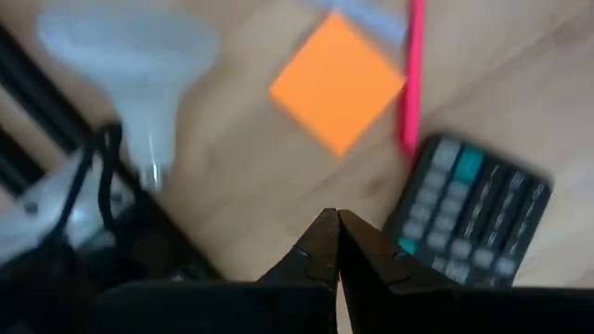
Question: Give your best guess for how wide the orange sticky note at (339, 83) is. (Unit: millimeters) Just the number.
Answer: 75

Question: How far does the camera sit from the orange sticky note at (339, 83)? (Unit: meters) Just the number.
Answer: 0.221

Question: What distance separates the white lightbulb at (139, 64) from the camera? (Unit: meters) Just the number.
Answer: 0.212

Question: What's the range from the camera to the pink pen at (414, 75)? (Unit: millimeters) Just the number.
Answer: 222

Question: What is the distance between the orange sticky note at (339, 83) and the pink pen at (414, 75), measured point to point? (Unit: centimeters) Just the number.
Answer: 5.6

